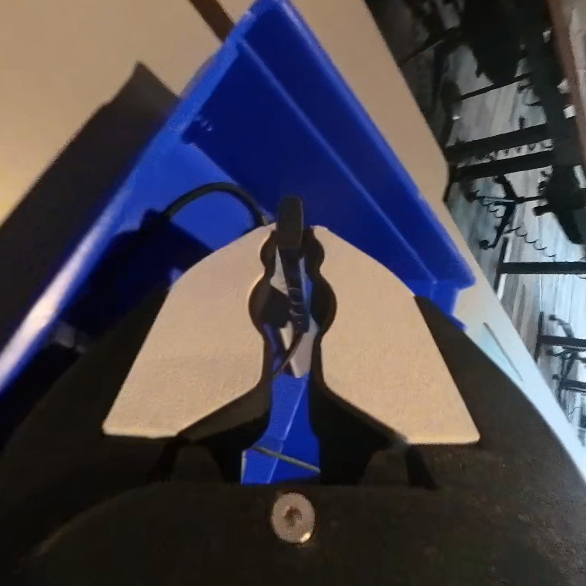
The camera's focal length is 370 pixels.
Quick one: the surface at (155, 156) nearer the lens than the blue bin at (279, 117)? Yes.
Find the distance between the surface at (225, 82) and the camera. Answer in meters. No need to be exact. 0.16
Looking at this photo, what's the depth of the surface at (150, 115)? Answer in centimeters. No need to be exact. 20
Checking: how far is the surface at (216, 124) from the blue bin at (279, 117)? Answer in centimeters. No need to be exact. 4
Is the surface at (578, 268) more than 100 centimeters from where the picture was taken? Yes.
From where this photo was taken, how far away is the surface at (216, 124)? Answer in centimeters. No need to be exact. 19
